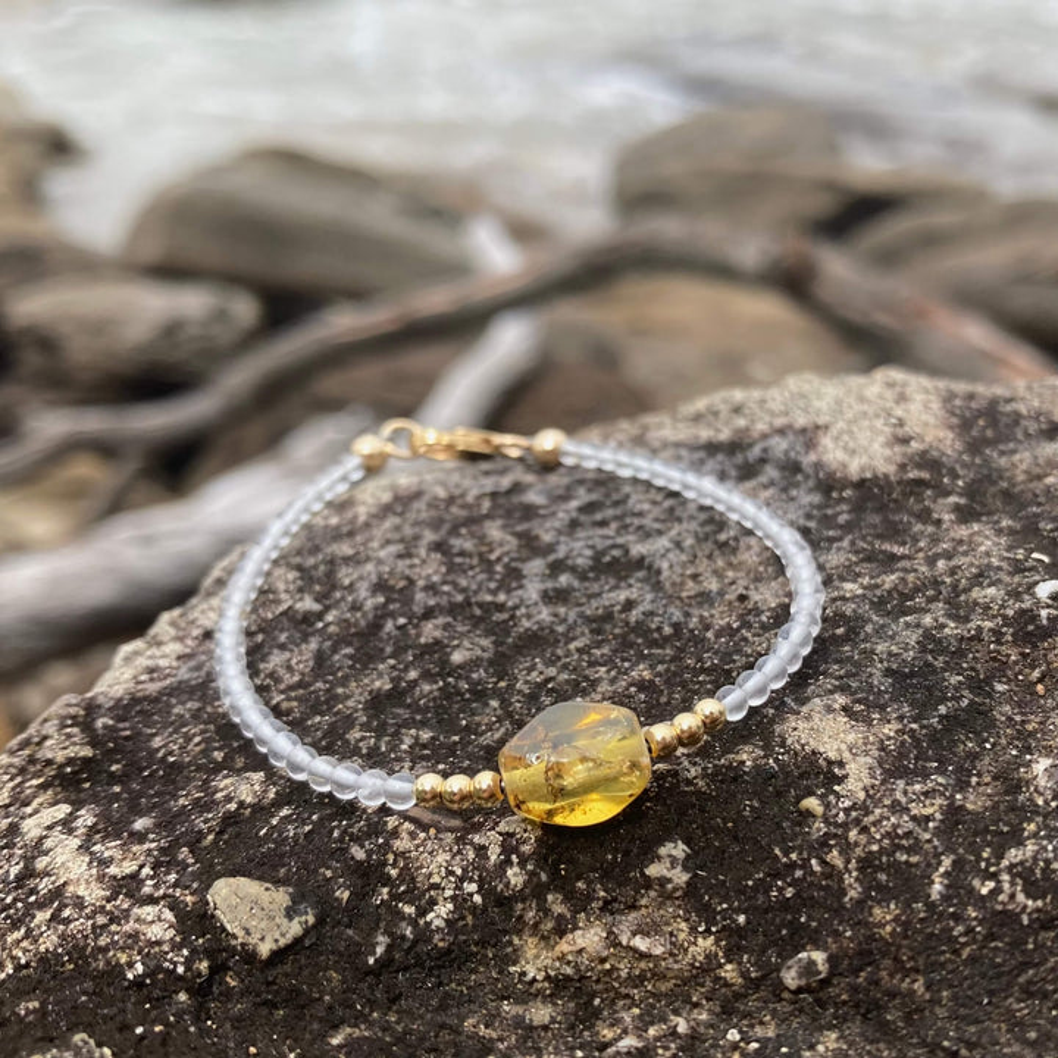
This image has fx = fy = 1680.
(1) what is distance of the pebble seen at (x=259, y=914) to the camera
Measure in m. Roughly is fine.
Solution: 0.15 metres
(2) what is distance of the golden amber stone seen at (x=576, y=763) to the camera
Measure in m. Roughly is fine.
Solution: 0.15 metres
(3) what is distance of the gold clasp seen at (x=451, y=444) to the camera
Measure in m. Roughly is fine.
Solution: 0.21 metres
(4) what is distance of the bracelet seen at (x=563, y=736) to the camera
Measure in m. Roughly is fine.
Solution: 0.15 metres
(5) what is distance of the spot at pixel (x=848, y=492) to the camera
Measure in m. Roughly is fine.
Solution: 0.18 metres
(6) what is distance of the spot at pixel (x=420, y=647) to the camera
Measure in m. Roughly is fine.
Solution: 0.17 metres
